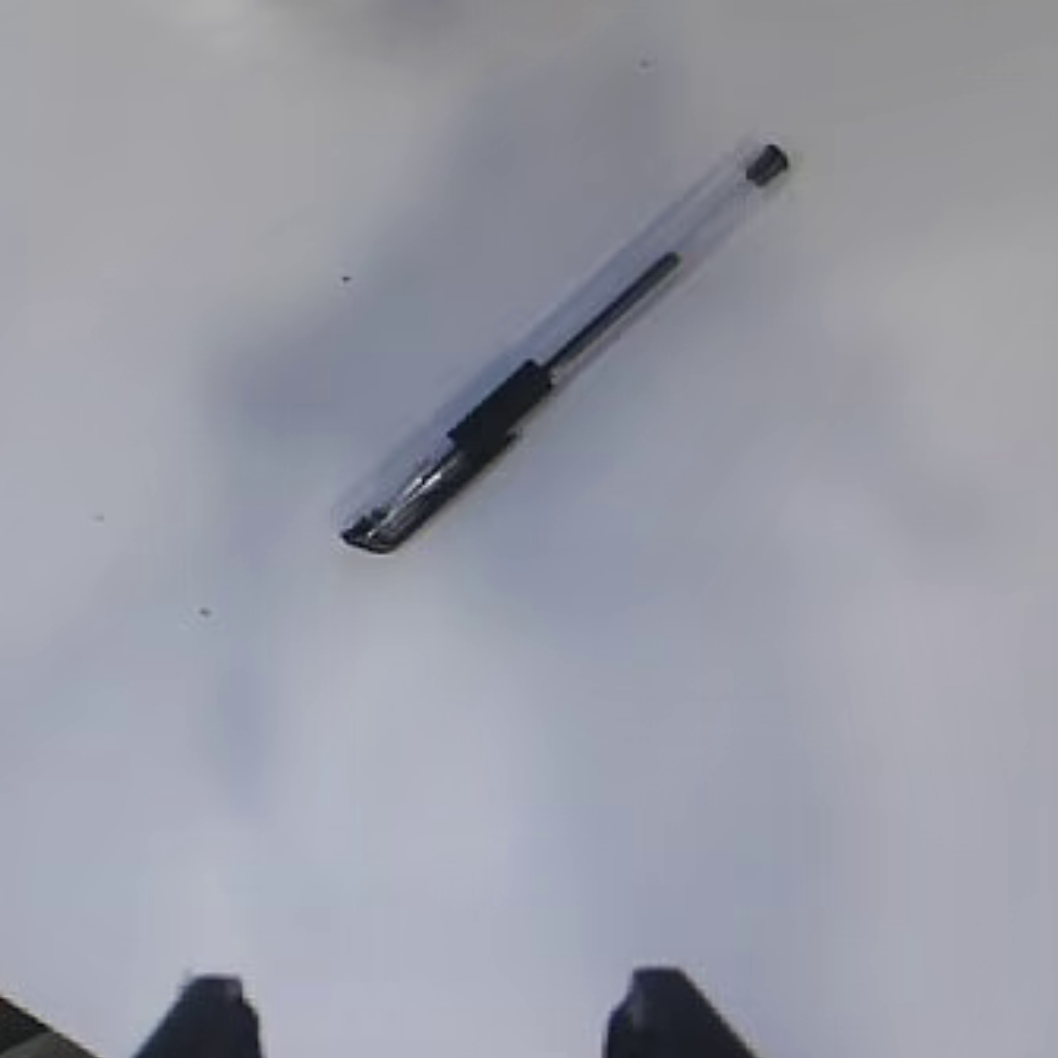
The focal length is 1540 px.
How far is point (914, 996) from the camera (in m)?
0.38
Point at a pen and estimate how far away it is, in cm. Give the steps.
Position in the image: (625, 291)
Edges: (360, 547), (770, 146)
Size in pixels = sqrt((770 - 360)^2 + (547 - 146)^2) = 573 px
Actual size ≈ 14.9 cm
Distance from the camera = focal length * actual size / size in pixels = 1540 * 14.9 / 573 = 40.0 cm
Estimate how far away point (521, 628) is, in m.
0.41
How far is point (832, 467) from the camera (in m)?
0.40
